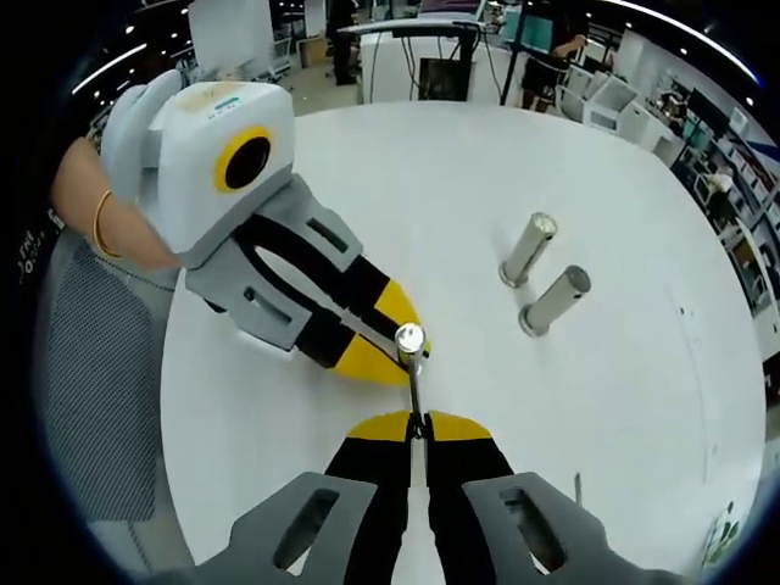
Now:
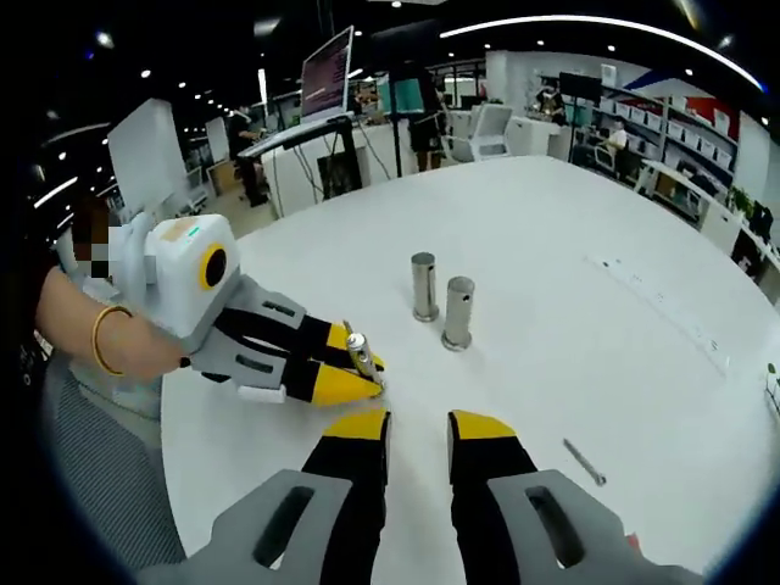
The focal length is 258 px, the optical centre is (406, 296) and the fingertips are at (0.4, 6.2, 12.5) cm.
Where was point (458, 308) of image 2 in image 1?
[561, 300]
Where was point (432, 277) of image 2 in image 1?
[543, 246]
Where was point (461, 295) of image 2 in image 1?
[574, 291]
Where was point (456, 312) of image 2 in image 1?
[555, 302]
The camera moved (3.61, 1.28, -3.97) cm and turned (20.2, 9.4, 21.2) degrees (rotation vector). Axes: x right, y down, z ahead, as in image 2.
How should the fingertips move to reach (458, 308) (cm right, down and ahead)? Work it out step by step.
Same point in image 1: (561, 300)
Lens distortion: too large to triangulate
Depth by eye ~ 18.3 cm
Right of the camera = (x - centre x) * depth / focal length = (458 - 406) * 18.3 / 258 = 3.7 cm
Down from the camera = (y - centre y) * depth / focal length = (308 - 296) * 18.3 / 258 = 0.9 cm
Offset = (right, down, depth) - fingertips = (3.7, 0.9, 18.3) - (0.4, 6.2, 12.5) = (3.3, -5.3, 5.8) cm
If I closed now, would that point be between the fingertips? no
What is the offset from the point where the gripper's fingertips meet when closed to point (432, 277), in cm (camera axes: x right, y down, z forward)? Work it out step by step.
Same point in image 1: (543, 246)
Lens distortion: too large to triangulate
Depth by eye ~ 20.9 cm
Right of the camera = (x - centre x) * depth / focal length = (432 - 406) * 20.9 / 258 = 2.1 cm
Down from the camera = (y - centre y) * depth / focal length = (277 - 296) * 20.9 / 258 = -1.5 cm
Offset = (right, down, depth) - fingertips = (2.1, -1.5, 20.9) - (0.4, 6.2, 12.5) = (1.7, -7.7, 8.4) cm
If I closed now, would that point be between the fingertips? no
